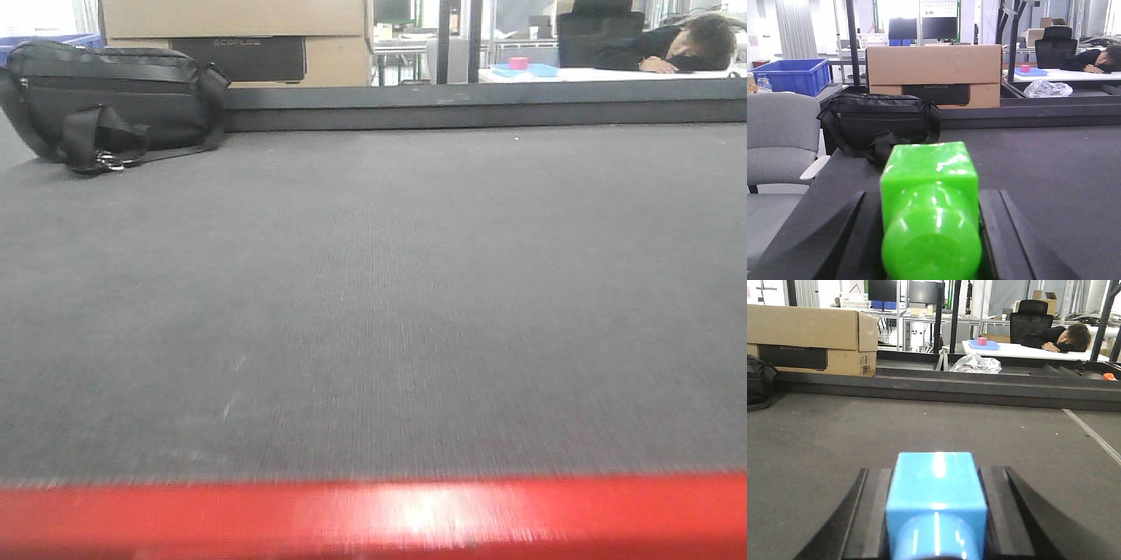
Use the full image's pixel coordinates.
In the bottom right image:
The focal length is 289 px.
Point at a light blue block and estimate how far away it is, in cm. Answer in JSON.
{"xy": [935, 496], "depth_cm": 8.8}
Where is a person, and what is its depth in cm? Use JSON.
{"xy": [1053, 335], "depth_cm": 226.6}
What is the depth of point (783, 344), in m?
0.97
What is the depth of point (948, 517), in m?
0.08
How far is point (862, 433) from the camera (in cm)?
75.9
